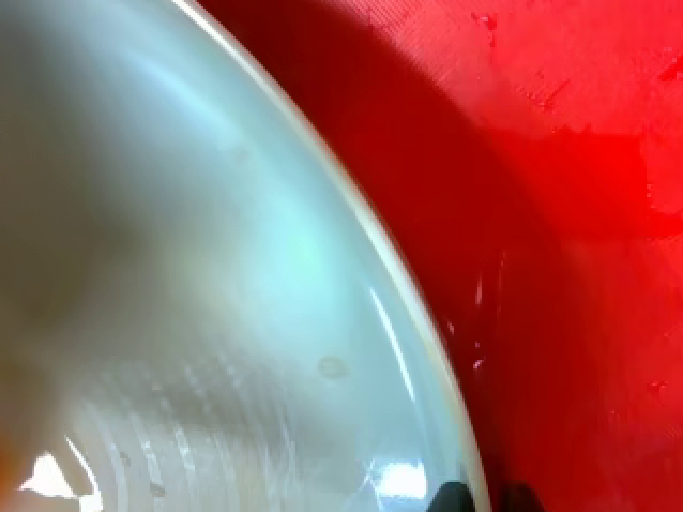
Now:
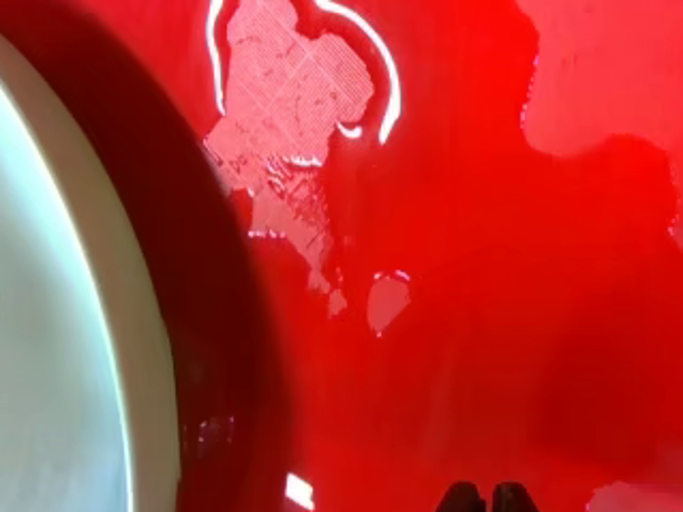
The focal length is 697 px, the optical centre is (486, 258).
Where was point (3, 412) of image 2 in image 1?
out of view
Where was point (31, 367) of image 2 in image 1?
out of view
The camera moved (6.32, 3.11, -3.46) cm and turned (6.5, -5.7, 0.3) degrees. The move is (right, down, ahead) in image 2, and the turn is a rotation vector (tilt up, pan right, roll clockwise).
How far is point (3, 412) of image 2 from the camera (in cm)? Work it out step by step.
Match in image 1: out of view, so can't triangulate
Estimated depth ≈ 14.3 cm
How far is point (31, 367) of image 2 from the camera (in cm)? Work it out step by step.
Match in image 1: out of view, so can't triangulate
Estimated depth ≈ 13.8 cm
